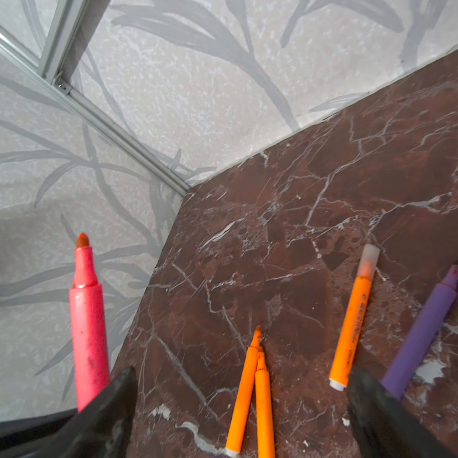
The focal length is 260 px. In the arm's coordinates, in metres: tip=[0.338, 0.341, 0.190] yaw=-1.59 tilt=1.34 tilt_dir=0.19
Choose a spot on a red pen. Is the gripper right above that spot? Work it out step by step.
Red pen: at (85, 294)
Where the gripper would land: (401, 442)
Offset right in the picture ≈ -0.063 m
Offset up in the picture ≈ 0.040 m
Picture right, in the arm's axes = (cos(yaw), sin(yaw)) = (cos(-1.59), sin(-1.59)) = (-0.019, -1.000)
Picture up, in the arm's axes = (-sin(yaw), cos(yaw)) = (1.000, -0.019)
Move = offset right × picture right + offset up × picture up = -0.063 × (-0.019, -1.000) + 0.040 × (1.000, -0.019) = (0.041, 0.062) m
New position = tip + move = (0.338, 0.341) + (0.041, 0.062) = (0.379, 0.403) m
Distance to move = √(0.041² + 0.062²) = 0.074 m
Lined up (within 0.02 m)? 0.074 ≥ 0.02, so no
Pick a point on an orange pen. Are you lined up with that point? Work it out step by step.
Orange pen: at (370, 256)
Where the gripper would land: (401, 442)
Offset right in the picture ≈ 0.034 m, after correcting for the viewing angle (in raw pixels, the point is left of the landing spot)
Offset up in the picture ≈ 0.137 m
Picture right, in the arm's axes = (cos(yaw), sin(yaw)) = (cos(-1.59), sin(-1.59)) = (-0.019, -1.000)
Picture up, in the arm's axes = (-sin(yaw), cos(yaw)) = (1.000, -0.019)
Move = offset right × picture right + offset up × picture up = 0.034 × (-0.019, -1.000) + 0.137 × (1.000, -0.019) = (0.136, -0.037) m
New position = tip + move = (0.338, 0.341) + (0.136, -0.037) = (0.474, 0.304) m
Distance to move = √(0.136² + (-0.037)²) = 0.141 m
Lined up (within 0.02 m)? 0.141 ≥ 0.02, so no
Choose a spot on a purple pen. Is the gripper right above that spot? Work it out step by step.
Purple pen: at (428, 321)
Where the gripper would land: (401, 442)
Offset right in the picture ≈ 0.054 m
Offset up in the picture ≈ 0.064 m
Picture right, in the arm's axes = (cos(yaw), sin(yaw)) = (cos(-1.59), sin(-1.59)) = (-0.019, -1.000)
Picture up, in the arm's axes = (-sin(yaw), cos(yaw)) = (1.000, -0.019)
Move = offset right × picture right + offset up × picture up = 0.054 × (-0.019, -1.000) + 0.064 × (1.000, -0.019) = (0.063, -0.055) m
New position = tip + move = (0.338, 0.341) + (0.063, -0.055) = (0.401, 0.286) m
Distance to move = √(0.063² + (-0.055)²) = 0.084 m
Lined up (within 0.02 m)? 0.084 ≥ 0.02, so no
